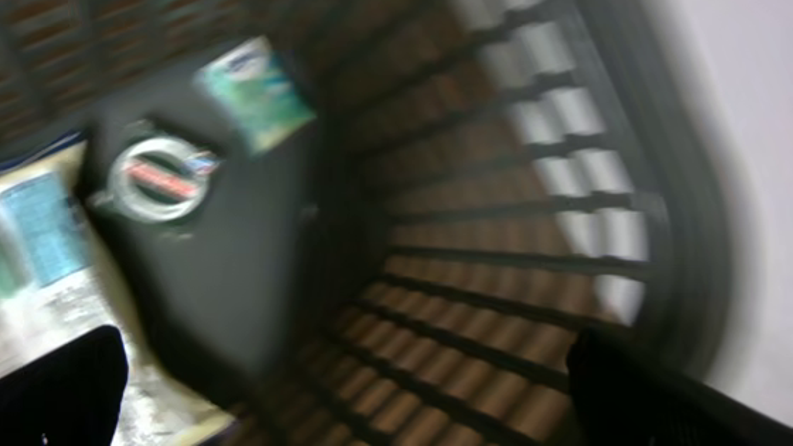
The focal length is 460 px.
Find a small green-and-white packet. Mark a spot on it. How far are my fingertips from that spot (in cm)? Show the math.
Where the fingertips would meet: pixel (338, 354), depth ≈ 9.5 cm
Small green-and-white packet: pixel (252, 94), depth ≈ 37.2 cm
Forward = object depth - fingertip depth = 37.2 - 9.5 = 27.7 cm
Right of the fingertips ≈ -7.2 cm
Down from the fingertips ≈ -11.3 cm
Distance = √(forward² + right² + down²) = √(27.7² + (-7.2)² + (-11.3)²) = 30.8 cm
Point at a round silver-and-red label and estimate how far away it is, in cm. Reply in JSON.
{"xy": [164, 180], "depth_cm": 34.2}
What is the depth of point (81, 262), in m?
0.298
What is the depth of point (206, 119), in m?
0.363
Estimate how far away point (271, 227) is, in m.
0.385
